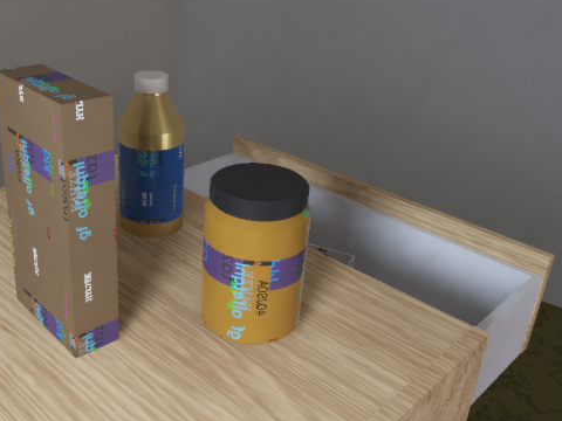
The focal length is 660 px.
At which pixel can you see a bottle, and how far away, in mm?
(151, 160), 579 mm

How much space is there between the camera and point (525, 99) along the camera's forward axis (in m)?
2.74

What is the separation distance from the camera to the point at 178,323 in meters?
0.50

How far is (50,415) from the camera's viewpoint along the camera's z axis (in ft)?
1.32

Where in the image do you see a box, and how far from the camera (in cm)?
[61,202], 40.3 cm

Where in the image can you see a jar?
(254, 252)

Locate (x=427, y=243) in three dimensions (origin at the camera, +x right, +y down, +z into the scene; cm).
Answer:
(16.3, 3.7, 75.8)

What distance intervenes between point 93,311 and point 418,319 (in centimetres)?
25.6

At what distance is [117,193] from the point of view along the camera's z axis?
0.69 meters

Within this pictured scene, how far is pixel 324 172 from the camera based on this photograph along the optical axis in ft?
2.74

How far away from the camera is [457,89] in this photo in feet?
9.38

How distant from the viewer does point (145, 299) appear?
0.53 m

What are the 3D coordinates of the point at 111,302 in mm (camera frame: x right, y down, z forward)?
(-120, 65, 457)

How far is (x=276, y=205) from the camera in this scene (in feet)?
1.43
